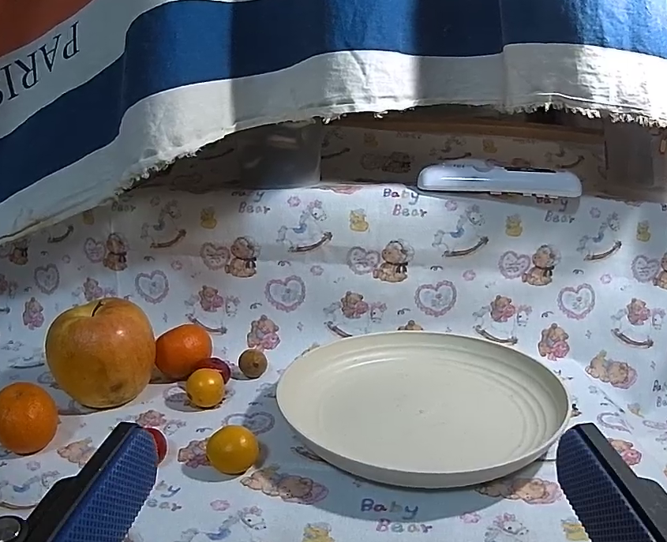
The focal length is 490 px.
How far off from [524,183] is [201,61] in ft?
0.880

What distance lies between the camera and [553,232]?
15.19 inches

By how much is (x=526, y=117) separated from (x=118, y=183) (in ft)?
1.509

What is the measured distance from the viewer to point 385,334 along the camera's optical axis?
0.398 meters

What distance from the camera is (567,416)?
0.846ft

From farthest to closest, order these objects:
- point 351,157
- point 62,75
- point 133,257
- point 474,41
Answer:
point 351,157
point 133,257
point 474,41
point 62,75

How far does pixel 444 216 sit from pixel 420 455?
20.3cm

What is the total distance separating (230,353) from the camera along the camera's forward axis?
424 millimetres

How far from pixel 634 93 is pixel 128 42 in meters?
0.373

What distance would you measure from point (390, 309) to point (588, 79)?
0.827ft

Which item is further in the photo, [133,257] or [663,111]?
[133,257]

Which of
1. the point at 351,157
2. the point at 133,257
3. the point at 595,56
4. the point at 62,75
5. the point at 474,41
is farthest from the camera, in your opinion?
the point at 351,157

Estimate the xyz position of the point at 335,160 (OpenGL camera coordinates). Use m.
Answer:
(0.002, 0.117, -0.505)

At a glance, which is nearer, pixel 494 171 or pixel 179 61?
pixel 179 61

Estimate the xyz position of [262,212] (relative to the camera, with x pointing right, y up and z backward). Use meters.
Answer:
(-0.061, 0.050, -0.409)

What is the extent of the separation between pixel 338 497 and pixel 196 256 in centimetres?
26.2

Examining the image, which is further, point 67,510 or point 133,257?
point 133,257

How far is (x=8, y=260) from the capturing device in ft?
1.472

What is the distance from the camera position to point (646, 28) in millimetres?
279

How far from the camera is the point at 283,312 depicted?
1.413ft

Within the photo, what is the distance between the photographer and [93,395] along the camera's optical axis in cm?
30.6

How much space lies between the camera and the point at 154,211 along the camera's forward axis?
421 millimetres

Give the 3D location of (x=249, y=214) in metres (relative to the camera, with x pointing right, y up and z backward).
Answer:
(-0.072, 0.049, -0.410)
